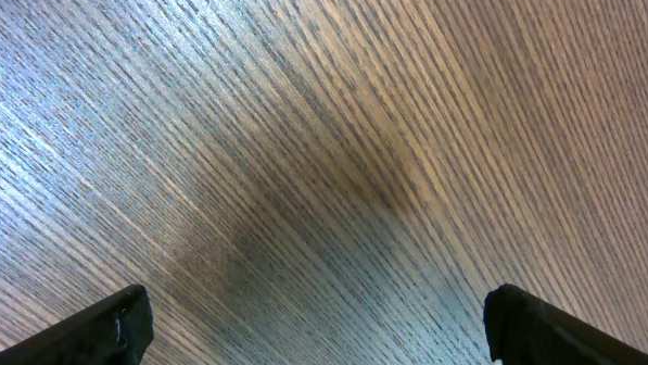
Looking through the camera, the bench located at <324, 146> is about 4.2 in away.
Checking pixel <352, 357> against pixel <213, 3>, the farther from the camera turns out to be pixel <352, 357>.
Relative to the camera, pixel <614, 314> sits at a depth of 5.6 in.
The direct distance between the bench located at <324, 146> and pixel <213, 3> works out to 1.9 in.
